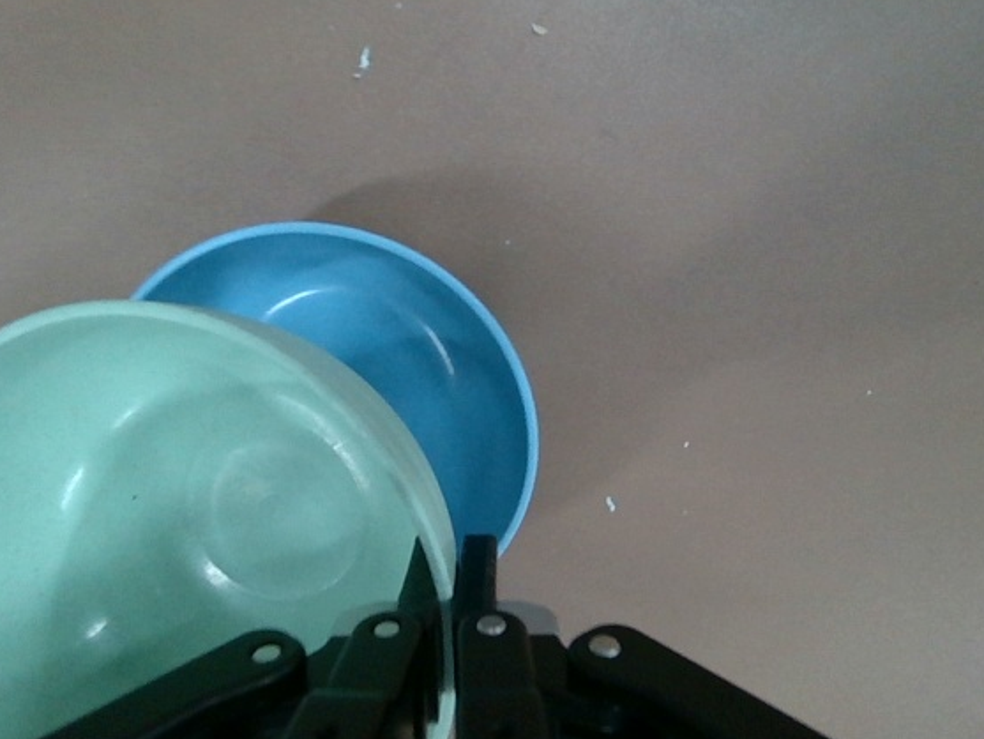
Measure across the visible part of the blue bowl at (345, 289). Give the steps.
True size ≈ 12.1 cm
Edges: (225, 235), (536, 471)
Size in pixels = sqrt((536 - 225)^2 + (471 - 235)^2) = 390 px
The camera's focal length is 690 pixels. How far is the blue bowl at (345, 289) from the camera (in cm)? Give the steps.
Depth = focal length * true size / size in pixels = 690 * 12.1 / 390 = 21.4 cm
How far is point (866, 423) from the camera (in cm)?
25.7
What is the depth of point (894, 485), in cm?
26.4
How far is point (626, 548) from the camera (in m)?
0.271
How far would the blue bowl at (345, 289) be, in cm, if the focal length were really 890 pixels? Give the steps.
Depth = focal length * true size / size in pixels = 890 * 12.1 / 390 = 27.6 cm
